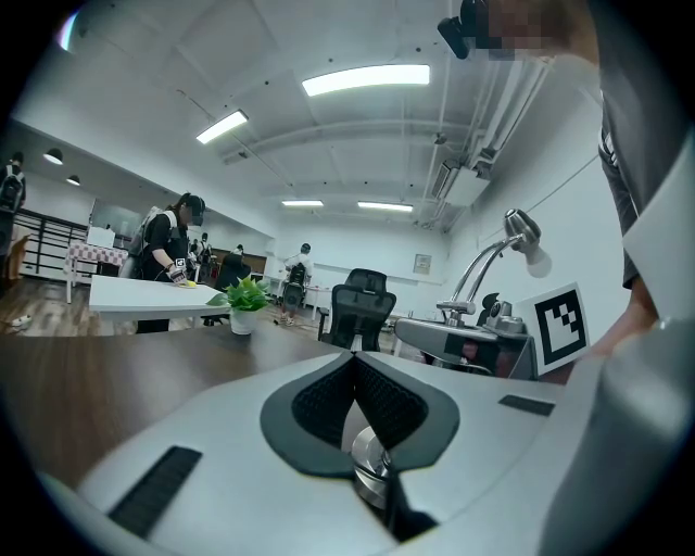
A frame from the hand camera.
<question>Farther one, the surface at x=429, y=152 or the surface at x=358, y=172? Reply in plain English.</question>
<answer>Probably the surface at x=358, y=172.</answer>
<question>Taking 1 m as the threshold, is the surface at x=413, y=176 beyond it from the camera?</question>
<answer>yes</answer>
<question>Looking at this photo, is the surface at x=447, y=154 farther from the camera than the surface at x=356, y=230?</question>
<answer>no</answer>
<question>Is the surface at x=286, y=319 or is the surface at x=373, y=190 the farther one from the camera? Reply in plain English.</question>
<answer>The surface at x=373, y=190 is the more distant one.</answer>
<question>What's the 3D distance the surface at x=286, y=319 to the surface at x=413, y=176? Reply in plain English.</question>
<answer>Best guess: 3.86 m.</answer>
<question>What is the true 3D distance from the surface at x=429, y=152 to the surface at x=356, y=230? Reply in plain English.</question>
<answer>~2.83 m</answer>
